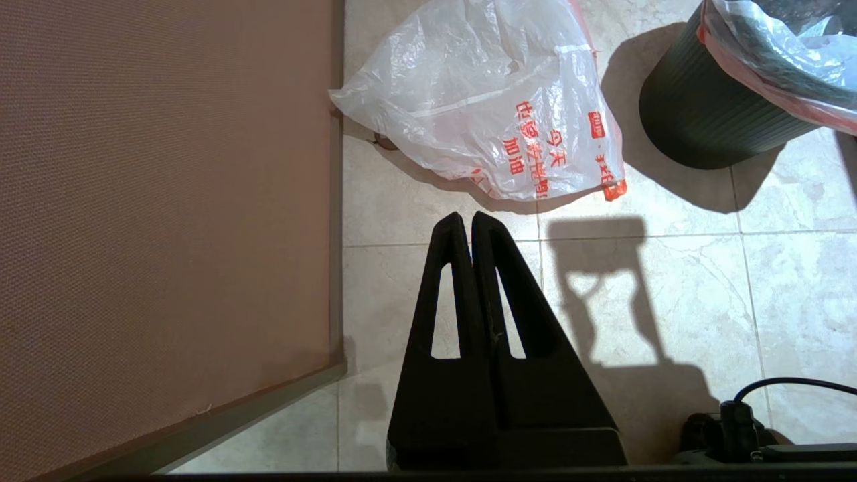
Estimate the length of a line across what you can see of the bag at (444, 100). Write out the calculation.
True span ≈ 37.8 cm
Edge pixels: (333, 100), (604, 100)
Span in pixels = 604 − 333 = 271 px
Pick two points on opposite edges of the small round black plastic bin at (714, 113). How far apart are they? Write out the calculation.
True span ≈ 18.1 cm
Edge pixels: (661, 59), (755, 155)
Span in pixels = √((755 − 661)² + (155 − 59)²) = 134 px
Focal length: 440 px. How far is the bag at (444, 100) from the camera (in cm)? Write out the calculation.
Distance from the camera = focal length × true span ÷ span in pixels = 440 × 37.8 ÷ 271 = 61.4 cm
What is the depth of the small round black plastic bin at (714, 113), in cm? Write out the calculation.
Distance from the camera = focal length × true span ÷ span in pixels = 440 × 18.1 ÷ 134 = 59.4 cm
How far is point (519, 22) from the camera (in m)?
0.616
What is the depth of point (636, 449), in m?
0.612
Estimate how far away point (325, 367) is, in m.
0.568
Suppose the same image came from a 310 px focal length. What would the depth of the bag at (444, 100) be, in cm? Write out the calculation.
Distance from the camera = focal length × true span ÷ span in pixels = 310 × 37.8 ÷ 271 = 43.2 cm
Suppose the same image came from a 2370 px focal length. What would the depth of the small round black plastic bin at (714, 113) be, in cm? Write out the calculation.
Distance from the camera = focal length × true span ÷ span in pixels = 2370 × 18.1 ÷ 134 = 320.1 cm
